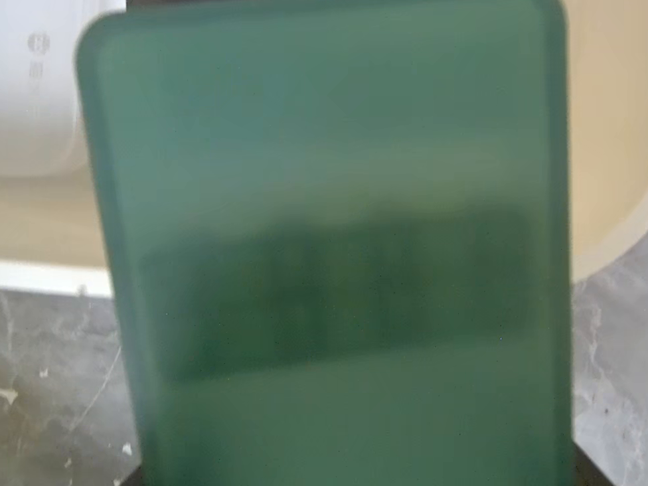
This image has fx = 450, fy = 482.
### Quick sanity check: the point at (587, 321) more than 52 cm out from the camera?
no

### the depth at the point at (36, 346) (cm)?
25.3 cm

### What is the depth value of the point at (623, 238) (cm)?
13.5 cm

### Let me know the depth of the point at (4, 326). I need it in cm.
25.4 cm

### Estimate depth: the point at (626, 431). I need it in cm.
22.0 cm

